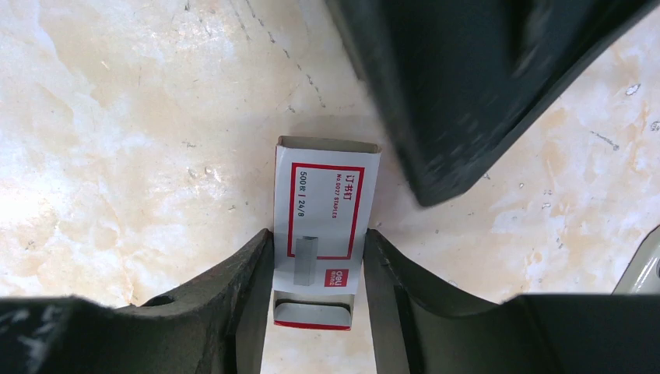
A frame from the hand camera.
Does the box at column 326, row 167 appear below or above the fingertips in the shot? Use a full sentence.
In the shot, the box at column 326, row 167 is above the fingertips.
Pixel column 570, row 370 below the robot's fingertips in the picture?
Yes.
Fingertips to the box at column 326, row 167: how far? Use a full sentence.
The gap from the gripper tips to the box at column 326, row 167 is around 3.8 cm.
